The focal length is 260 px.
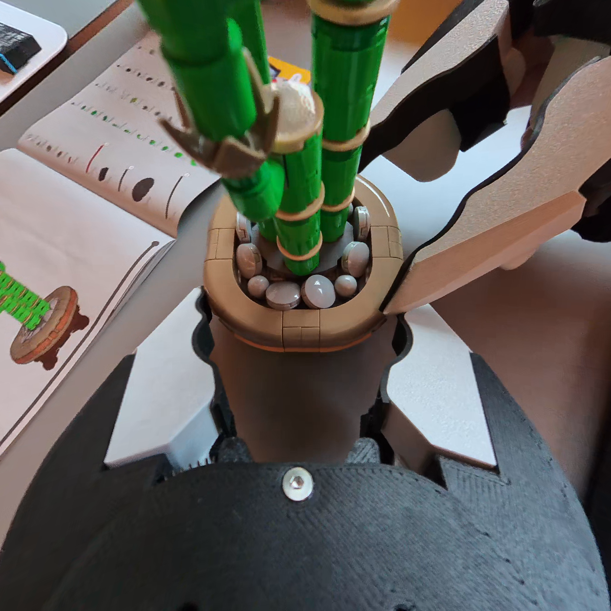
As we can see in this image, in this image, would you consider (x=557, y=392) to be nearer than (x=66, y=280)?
Yes

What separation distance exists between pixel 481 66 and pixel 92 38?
1.178ft

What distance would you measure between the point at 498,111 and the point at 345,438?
18.0cm

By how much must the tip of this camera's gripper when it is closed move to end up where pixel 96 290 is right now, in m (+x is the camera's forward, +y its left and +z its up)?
(0.020, 0.140, -0.004)

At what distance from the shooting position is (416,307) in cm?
10.1

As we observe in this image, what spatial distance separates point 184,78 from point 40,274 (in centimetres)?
22.3

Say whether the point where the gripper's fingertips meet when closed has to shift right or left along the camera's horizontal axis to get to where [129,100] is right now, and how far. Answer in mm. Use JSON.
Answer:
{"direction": "left", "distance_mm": 156}

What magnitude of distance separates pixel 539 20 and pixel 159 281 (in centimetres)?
22.1

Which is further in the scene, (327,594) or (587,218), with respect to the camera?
(587,218)

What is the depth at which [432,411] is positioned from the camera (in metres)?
0.07

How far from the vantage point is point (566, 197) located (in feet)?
0.23

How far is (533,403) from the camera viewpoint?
0.14m

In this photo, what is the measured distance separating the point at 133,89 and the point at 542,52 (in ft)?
0.97

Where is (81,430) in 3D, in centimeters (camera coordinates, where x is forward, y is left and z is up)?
(6.4, 5.6, -3.1)

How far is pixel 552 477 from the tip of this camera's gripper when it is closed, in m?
0.12

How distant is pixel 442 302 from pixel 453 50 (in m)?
0.12

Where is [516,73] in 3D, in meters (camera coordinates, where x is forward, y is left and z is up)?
(0.111, -0.091, 0.100)

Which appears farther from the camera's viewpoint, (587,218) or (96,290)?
(96,290)

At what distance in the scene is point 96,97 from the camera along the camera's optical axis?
229mm

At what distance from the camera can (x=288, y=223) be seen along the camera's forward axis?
8.0cm

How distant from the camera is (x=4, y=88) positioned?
0.23 m

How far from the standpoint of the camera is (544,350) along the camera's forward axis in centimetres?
15.2

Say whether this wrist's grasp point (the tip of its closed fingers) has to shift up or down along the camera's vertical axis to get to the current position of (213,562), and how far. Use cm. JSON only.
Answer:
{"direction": "down", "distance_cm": 5.5}

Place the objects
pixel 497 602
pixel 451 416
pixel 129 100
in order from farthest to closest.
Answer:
pixel 129 100 > pixel 451 416 > pixel 497 602

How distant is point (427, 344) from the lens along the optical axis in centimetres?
8.9

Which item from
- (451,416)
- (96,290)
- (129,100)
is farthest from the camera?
(129,100)

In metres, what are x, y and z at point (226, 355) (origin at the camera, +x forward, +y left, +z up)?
(0.160, 0.049, -0.031)
